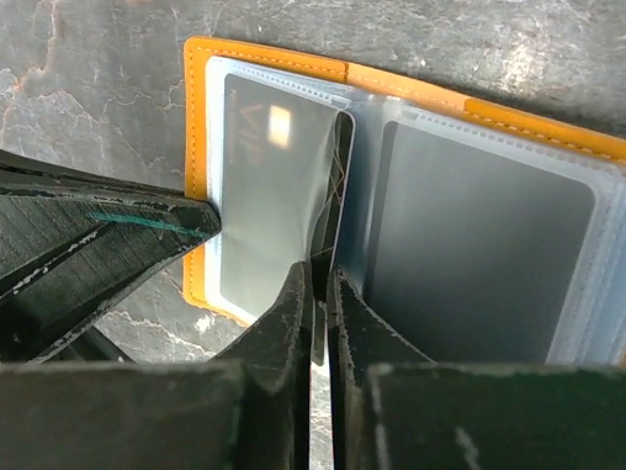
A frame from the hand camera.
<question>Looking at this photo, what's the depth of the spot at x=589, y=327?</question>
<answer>About 10.7 centimetres</answer>
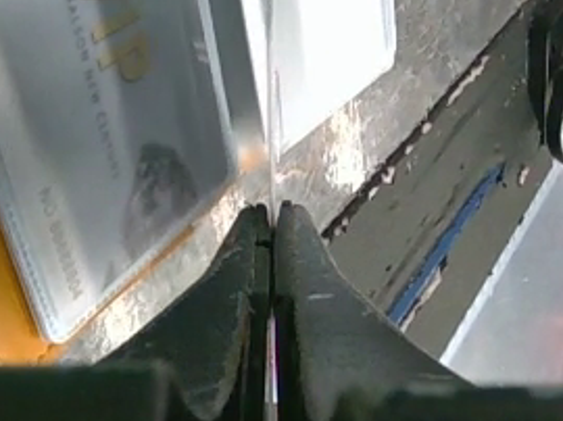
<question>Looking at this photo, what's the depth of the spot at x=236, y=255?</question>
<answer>About 11.8 centimetres</answer>
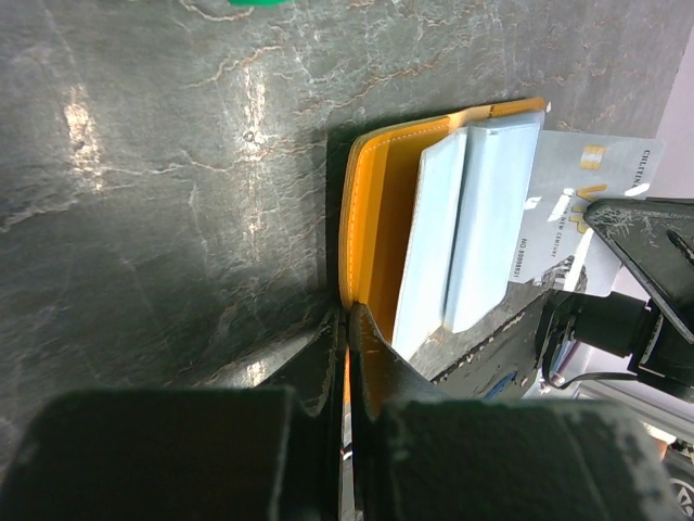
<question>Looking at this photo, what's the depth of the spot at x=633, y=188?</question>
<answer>About 19.8 centimetres</answer>
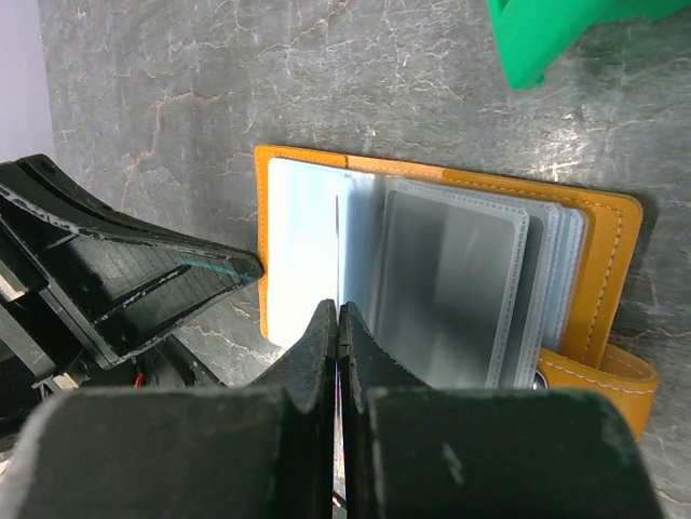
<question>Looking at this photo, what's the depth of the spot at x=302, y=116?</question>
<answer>About 19.0 centimetres</answer>
